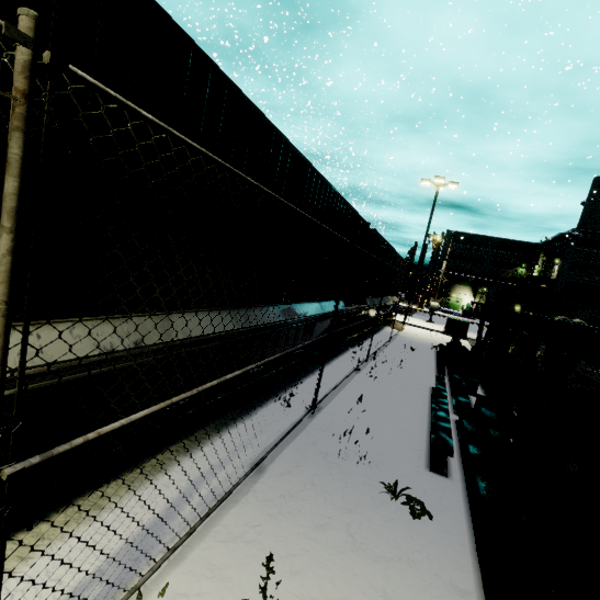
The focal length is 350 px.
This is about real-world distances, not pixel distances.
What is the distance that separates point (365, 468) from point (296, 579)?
216 cm

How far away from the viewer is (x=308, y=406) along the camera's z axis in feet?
20.9

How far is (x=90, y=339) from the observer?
8.44ft

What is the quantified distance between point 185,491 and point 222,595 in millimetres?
1028

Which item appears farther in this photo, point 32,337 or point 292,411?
point 292,411

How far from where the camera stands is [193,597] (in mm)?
2530

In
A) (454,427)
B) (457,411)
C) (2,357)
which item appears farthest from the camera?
(457,411)

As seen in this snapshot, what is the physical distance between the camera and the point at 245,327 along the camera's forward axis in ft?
15.2

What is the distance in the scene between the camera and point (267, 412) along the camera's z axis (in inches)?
218

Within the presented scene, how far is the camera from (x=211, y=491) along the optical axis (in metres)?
3.23

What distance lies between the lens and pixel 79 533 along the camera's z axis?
8.73 feet

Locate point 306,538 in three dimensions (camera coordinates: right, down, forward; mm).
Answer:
(64, 2328, 3331)

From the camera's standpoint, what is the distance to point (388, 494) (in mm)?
4292

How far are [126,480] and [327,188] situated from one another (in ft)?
18.9

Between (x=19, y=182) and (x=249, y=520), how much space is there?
11.3 feet

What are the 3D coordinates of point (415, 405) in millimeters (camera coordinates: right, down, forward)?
(2627, 2435, 7953)

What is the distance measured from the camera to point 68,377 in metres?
2.37

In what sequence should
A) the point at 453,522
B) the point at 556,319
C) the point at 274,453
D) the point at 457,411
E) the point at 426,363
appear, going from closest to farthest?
the point at 453,522 < the point at 274,453 < the point at 457,411 < the point at 556,319 < the point at 426,363

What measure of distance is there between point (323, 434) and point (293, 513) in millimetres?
1966

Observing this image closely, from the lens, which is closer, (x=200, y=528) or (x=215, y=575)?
(x=215, y=575)

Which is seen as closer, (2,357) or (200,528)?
(2,357)

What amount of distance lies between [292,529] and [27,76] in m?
3.83

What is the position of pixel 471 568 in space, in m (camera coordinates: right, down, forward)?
(1.69, 2.67, 3.39)
